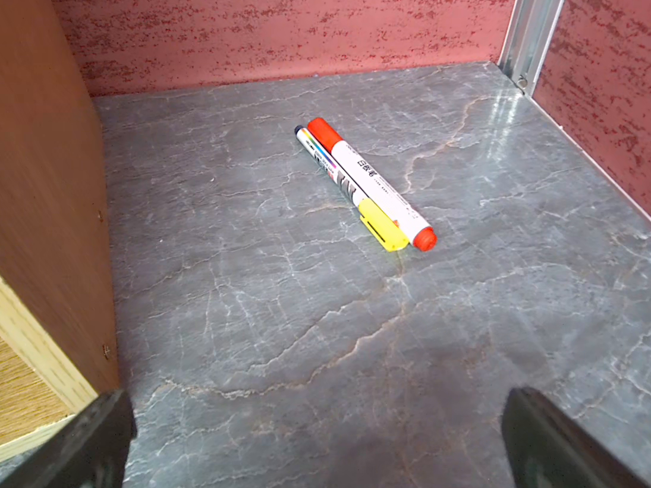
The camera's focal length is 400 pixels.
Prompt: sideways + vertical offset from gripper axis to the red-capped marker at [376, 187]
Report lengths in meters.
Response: 0.042 m right, then 0.035 m down.

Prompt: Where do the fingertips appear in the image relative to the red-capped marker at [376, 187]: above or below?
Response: Below.

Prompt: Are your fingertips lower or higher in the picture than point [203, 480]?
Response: Higher.

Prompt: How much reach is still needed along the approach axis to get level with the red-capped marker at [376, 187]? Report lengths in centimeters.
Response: About 18.5 cm.

